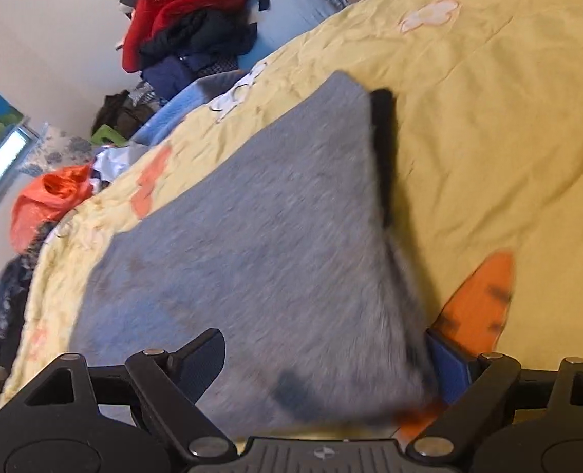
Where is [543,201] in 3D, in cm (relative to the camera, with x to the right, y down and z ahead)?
(10.6, -1.6, 13.7)

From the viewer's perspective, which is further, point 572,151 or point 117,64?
point 117,64

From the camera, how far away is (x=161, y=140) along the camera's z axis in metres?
0.76

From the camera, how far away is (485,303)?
13.3 centimetres

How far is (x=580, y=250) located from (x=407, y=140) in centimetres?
13.0

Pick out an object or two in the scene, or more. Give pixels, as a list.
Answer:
- grey garment (265,251)

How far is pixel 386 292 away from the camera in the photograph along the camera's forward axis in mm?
144

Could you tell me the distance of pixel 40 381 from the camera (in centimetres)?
7.0

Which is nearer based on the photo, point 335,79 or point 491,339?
point 491,339

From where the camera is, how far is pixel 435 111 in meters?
0.22

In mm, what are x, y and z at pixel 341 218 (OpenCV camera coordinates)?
(25, -9, 186)

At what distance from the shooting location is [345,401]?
4.69 inches

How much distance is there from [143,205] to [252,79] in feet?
0.76

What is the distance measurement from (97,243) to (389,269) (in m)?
0.55

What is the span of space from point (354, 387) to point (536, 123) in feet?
0.51

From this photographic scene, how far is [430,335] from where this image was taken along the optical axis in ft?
0.38

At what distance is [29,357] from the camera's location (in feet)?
2.01
